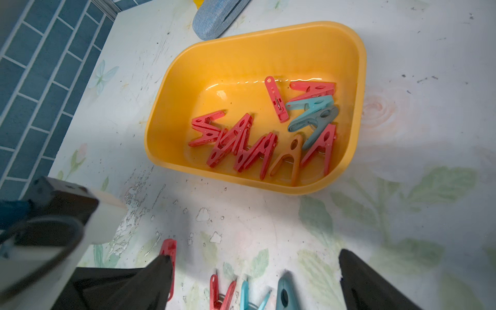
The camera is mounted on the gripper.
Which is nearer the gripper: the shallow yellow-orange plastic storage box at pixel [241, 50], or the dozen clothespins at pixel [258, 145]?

It's the dozen clothespins.

